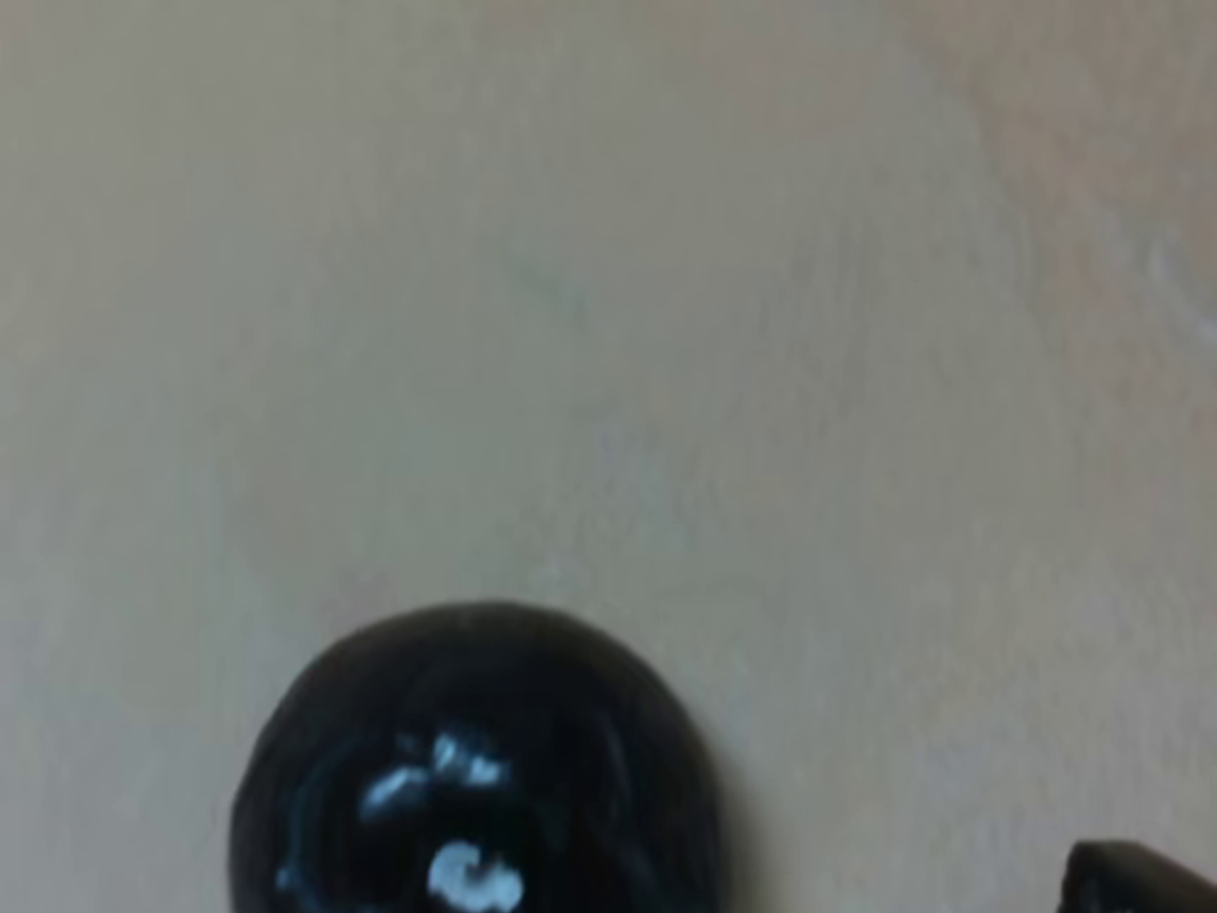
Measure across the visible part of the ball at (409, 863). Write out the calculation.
True span ~ 5.4 cm
Opposite edges: (230, 863), (721, 863)
Span in the image = 721 - 230 = 491 px
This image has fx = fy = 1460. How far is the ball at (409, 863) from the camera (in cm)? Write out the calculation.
Distance from the camera = focal length * true span / span in the image = 1460 * 5.4 / 491 = 16.1 cm
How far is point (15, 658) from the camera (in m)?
0.20
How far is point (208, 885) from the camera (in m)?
0.20
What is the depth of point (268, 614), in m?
0.20
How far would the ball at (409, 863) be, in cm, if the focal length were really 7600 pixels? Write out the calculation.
Distance from the camera = focal length * true span / span in the image = 7600 * 5.4 / 491 = 83.6 cm
